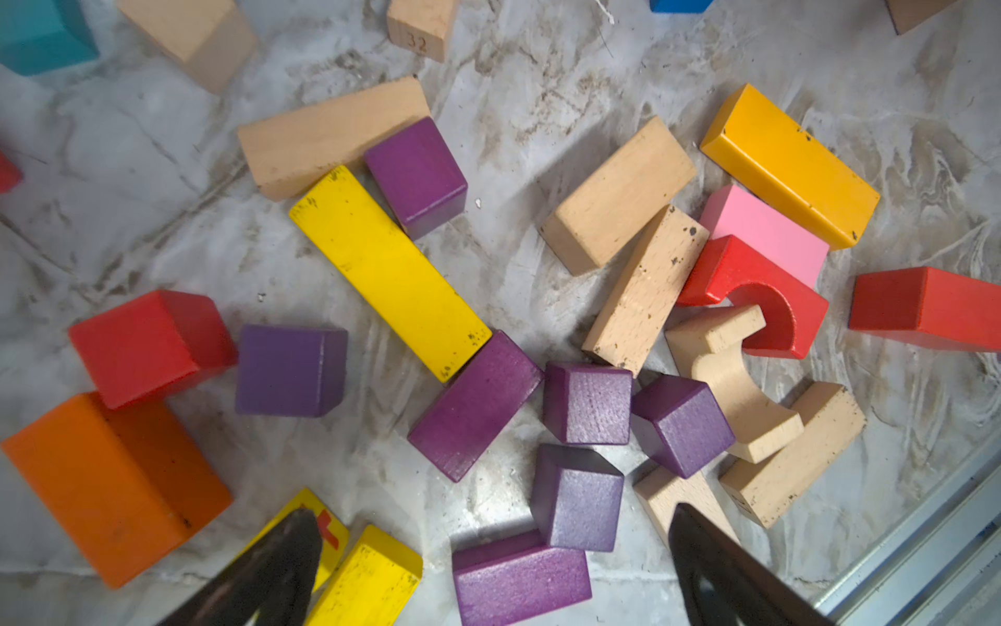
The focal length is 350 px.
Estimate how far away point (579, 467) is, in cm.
14.3
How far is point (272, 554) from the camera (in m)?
0.075
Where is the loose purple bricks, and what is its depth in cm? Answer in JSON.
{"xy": [588, 403], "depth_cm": 14.1}
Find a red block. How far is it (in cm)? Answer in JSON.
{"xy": [146, 347], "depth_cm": 11.8}
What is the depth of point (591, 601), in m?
0.169
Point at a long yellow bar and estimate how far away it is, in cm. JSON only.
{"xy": [388, 271], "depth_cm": 14.0}
